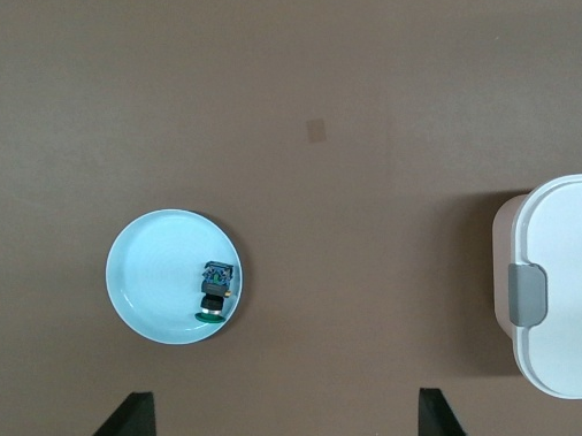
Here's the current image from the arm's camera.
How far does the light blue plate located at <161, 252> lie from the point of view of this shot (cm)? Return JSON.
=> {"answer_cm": 61.0}
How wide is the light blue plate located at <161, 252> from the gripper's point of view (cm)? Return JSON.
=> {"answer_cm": 18.4}
